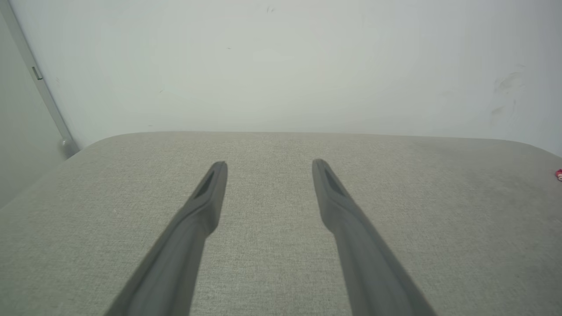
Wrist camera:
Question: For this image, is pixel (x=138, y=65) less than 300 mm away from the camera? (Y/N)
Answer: N

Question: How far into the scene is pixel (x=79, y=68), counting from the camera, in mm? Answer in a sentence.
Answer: From the viewpoint of this photo, pixel (x=79, y=68) is 594 mm away.

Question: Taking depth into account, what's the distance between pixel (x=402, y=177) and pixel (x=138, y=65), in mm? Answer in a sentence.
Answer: The vector from pixel (x=402, y=177) to pixel (x=138, y=65) has a length of 705 mm.

